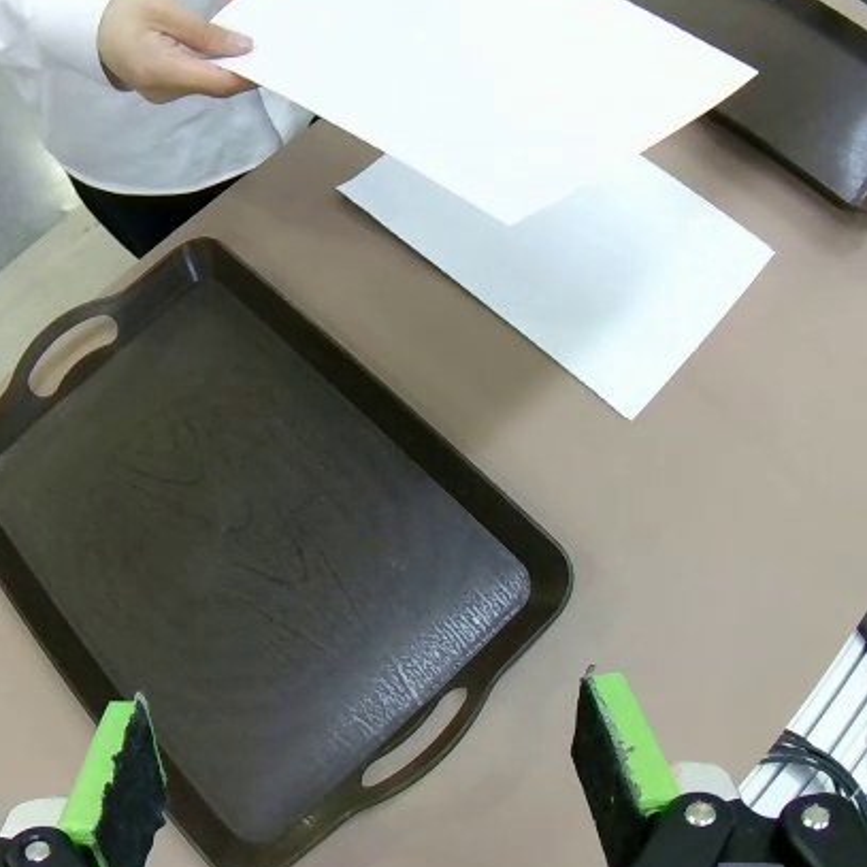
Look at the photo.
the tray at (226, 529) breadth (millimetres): 291
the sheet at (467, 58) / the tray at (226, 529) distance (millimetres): 335
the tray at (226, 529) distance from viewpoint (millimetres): 520
